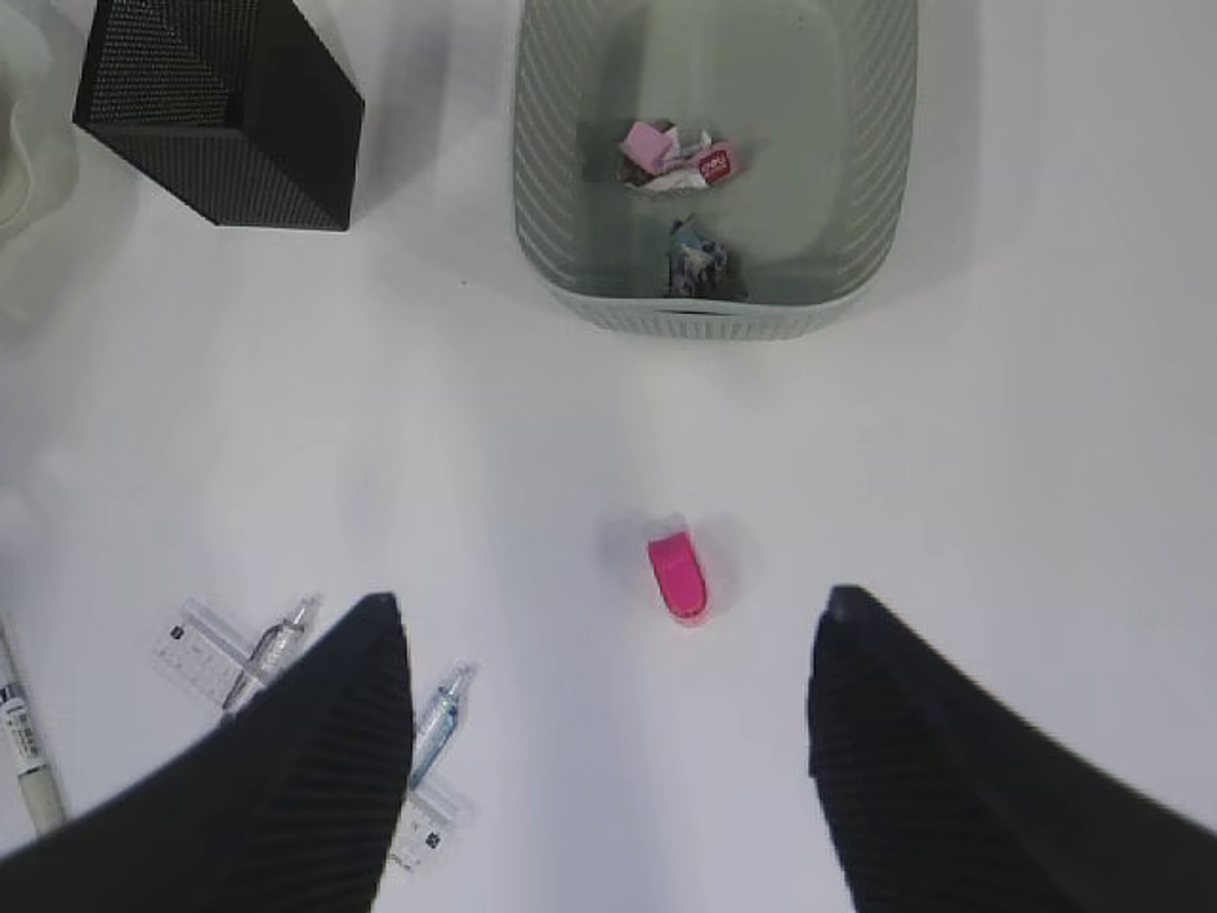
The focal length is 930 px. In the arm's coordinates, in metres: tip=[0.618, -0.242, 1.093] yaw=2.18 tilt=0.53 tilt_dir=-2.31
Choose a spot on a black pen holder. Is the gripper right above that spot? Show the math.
Black pen holder: pixel (219, 105)
Where the gripper would land: (678, 538)
Gap right in the picture ≈ -0.229 m
Gap up in the picture ≈ 0.217 m
Picture right, in the arm's axes = (cos(yaw), sin(yaw)) = (cos(2.18), sin(2.18)) = (-0.572, 0.820)
Picture up, in the arm's axes = (-sin(yaw), cos(yaw)) = (-0.820, -0.572)
Move = gap right × picture right + gap up × picture up = -0.229 × (-0.572, 0.820) + 0.217 × (-0.820, -0.572) = (-0.047, -0.312) m
New position = tip + move = (0.618, -0.242) + (-0.047, -0.312) = (0.571, -0.554) m
Length of the move = √((-0.047)² + (-0.312)²) = 0.316 m
Lined up (within 0.02 m)? 0.316 ≥ 0.02, so no
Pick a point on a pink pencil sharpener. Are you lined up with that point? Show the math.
Pink pencil sharpener: pixel (679, 577)
Where the gripper would land: (678, 538)
Gap right in the picture ≈ 0.000 m
Gap up in the picture ≈ -0.016 m
Picture right, in the arm's axes = (cos(yaw), sin(yaw)) = (cos(2.18), sin(2.18)) = (-0.572, 0.820)
Picture up, in the arm's axes = (-sin(yaw), cos(yaw)) = (-0.820, -0.572)
Move = gap right × picture right + gap up × picture up = 0.000 × (-0.572, 0.820) + (-0.016) × (-0.820, -0.572) = (0.013, 0.009) m
New position = tip + move = (0.618, -0.242) + (0.013, 0.009) = (0.631, -0.233) m
Length of the move = √(0.013² + 0.009²) = 0.016 m
Lined up (within 0.02 m)? 0.016 < 0.02, so yes
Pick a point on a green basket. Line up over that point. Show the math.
Green basket: pixel (554, 229)
Where the gripper would land: (678, 538)
Gap right in the picture ≈ -0.055 m
Gap up in the picture ≈ 0.141 m
Picture right, in the arm's axes = (cos(yaw), sin(yaw)) = (cos(2.18), sin(2.18)) = (-0.572, 0.820)
Picture up, in the arm's axes = (-sin(yaw), cos(yaw)) = (-0.820, -0.572)
Move = gap right × picture right + gap up × picture up = -0.055 × (-0.572, 0.820) + 0.141 × (-0.820, -0.572) = (-0.084, -0.126) m
New position = tip + move = (0.618, -0.242) + (-0.084, -0.126) = (0.534, -0.368) m
Length of the move = √((-0.084)² + (-0.126)²) = 0.151 m
Lined up before moving (within 0.02 m)? 0.151 ≥ 0.02, so no
